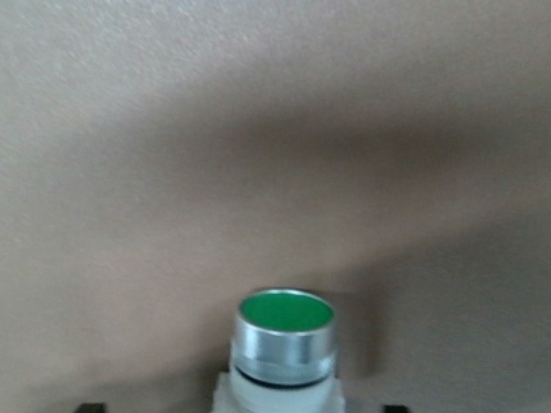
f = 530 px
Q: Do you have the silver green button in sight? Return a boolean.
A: true
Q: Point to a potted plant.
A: potted plant not found
